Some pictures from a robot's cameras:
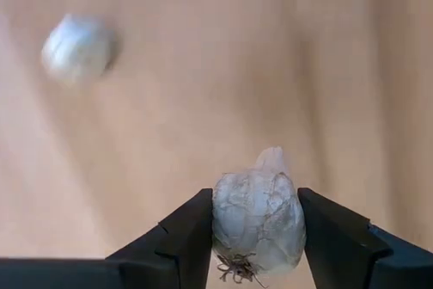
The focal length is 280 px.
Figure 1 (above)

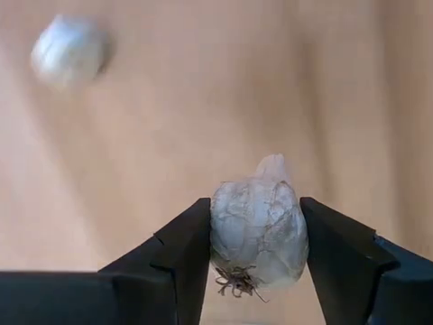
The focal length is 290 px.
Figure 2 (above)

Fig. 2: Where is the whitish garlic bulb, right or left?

Left

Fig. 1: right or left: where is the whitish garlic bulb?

Left

